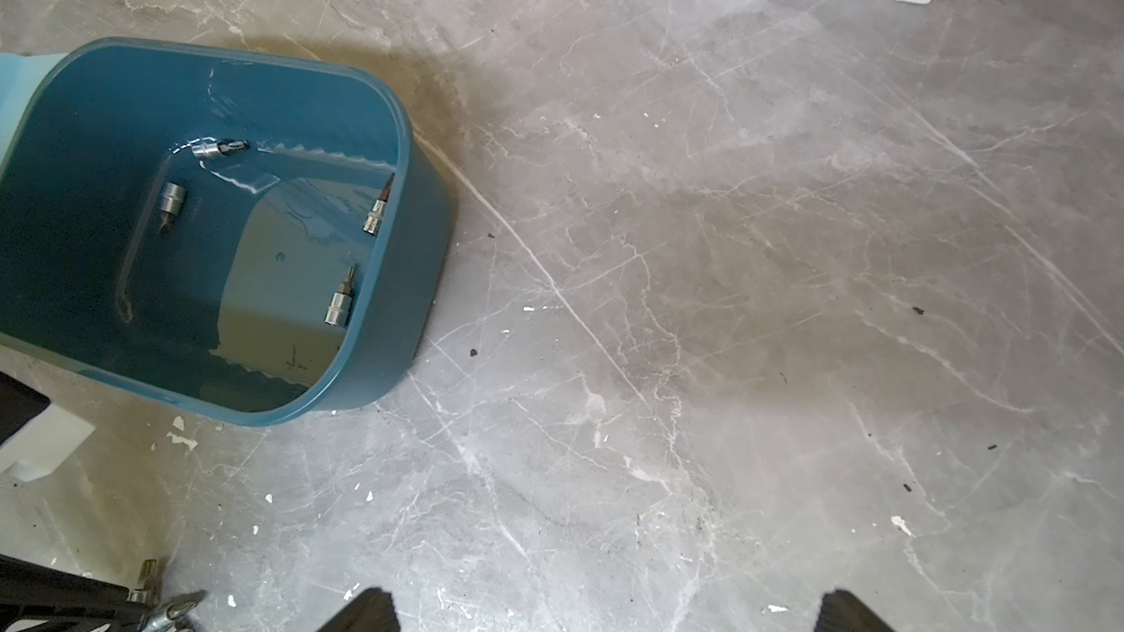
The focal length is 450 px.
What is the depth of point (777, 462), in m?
0.224
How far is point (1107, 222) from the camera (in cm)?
21.7
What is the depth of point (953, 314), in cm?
22.2
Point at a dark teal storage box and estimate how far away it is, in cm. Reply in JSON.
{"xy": [188, 318], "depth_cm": 29.2}
